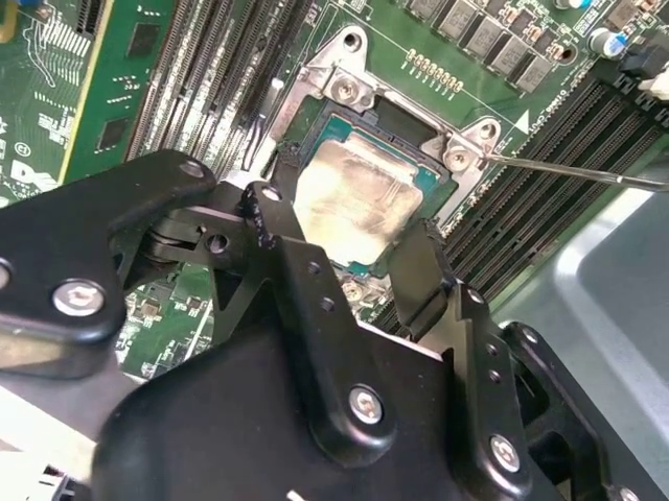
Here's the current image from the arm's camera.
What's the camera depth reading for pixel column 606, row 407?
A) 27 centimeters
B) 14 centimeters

B) 14 centimeters

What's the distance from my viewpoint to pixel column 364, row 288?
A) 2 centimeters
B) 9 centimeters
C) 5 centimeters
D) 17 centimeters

D) 17 centimeters

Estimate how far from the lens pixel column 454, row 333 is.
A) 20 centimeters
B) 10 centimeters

B) 10 centimeters

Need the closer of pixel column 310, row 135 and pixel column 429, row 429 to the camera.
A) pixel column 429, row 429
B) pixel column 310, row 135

A) pixel column 429, row 429

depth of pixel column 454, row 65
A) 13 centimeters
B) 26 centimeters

A) 13 centimeters

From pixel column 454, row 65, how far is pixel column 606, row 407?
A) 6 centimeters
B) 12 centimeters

B) 12 centimeters

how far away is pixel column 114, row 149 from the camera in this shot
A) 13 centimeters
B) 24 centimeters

A) 13 centimeters

